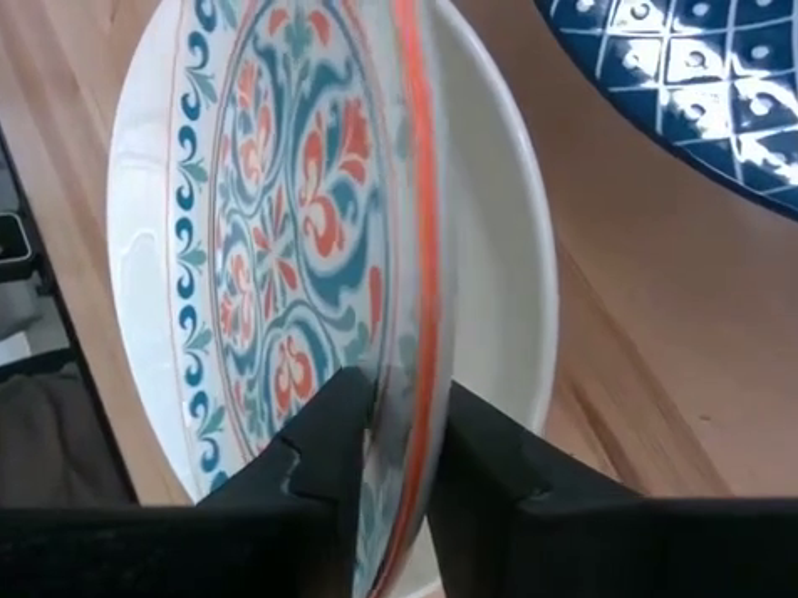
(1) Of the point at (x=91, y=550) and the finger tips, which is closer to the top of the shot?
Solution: the finger tips
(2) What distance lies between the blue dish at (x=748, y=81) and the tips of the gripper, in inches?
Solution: 3.3 inches
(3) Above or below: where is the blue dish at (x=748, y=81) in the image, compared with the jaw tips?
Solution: above
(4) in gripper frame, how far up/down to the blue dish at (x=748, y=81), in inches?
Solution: up by 2.3 inches
